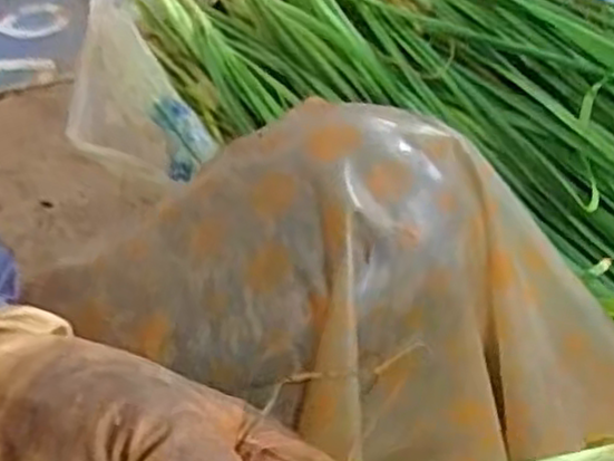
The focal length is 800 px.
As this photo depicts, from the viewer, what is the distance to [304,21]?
1.784 feet

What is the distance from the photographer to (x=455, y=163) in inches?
11.53

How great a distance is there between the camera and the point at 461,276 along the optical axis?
286 millimetres

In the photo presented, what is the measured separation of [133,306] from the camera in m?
0.291

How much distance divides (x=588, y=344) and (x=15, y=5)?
1001mm

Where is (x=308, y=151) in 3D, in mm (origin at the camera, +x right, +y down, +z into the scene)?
(2, -26, 283)

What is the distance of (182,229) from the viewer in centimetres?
29.0

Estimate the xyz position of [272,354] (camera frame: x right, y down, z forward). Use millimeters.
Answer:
(-11, 42, 278)

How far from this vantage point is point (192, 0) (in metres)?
0.604

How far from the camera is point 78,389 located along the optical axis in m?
0.237

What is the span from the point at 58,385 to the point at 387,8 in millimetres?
372

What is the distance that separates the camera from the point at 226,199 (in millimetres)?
287

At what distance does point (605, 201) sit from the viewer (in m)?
0.444

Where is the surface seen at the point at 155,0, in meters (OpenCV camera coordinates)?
(-0.098, -0.155, 0.601)

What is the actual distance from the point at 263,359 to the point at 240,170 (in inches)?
2.59

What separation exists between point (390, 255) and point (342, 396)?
50 mm
